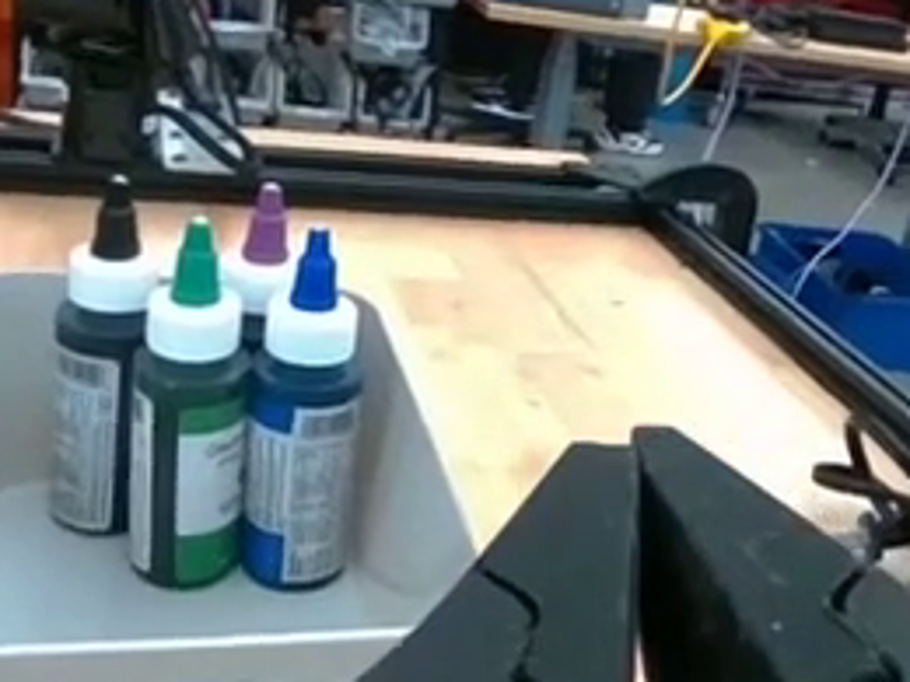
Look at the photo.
Prompt: For a two-finger grasp, how wide is the blue-capped bottle @ x=309, y=361 (inches)?
Response: 1.2

Prompt: Length of the straight line joining the blue cap @ x=316, y=267 and the tray @ x=12, y=613 (inches)?
Response: 5.4

